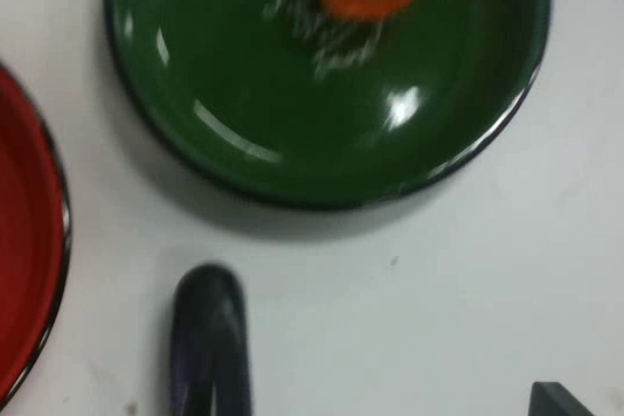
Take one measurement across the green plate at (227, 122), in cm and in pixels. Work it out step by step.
Real size: about 19.0 cm
Opposite edges: (133, 102), (521, 102)
Size in pixels = 521 - 133 = 388 px
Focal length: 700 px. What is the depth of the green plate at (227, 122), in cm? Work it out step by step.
Depth = focal length * real size / size in pixels = 700 * 19.0 / 388 = 34.3 cm
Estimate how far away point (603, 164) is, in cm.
37.2
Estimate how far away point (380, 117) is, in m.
0.37
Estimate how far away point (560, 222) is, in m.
0.37
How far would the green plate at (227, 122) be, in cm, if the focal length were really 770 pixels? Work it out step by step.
Depth = focal length * real size / size in pixels = 770 * 19.0 / 388 = 37.7 cm
